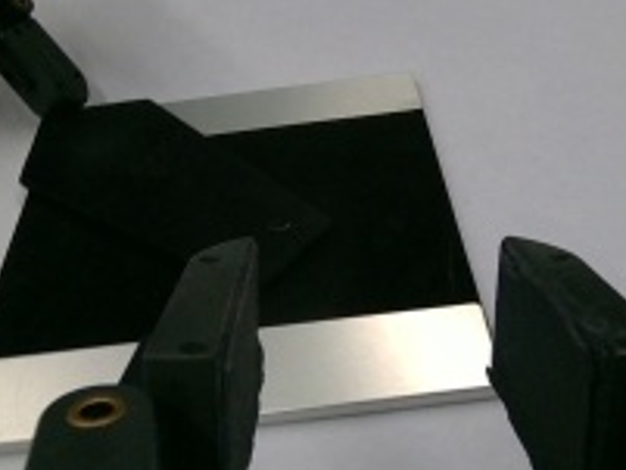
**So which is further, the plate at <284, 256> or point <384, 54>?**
point <384, 54>

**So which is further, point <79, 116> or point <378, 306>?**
point <79, 116>

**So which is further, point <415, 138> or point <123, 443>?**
point <415, 138>

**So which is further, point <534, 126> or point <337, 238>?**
point <534, 126>

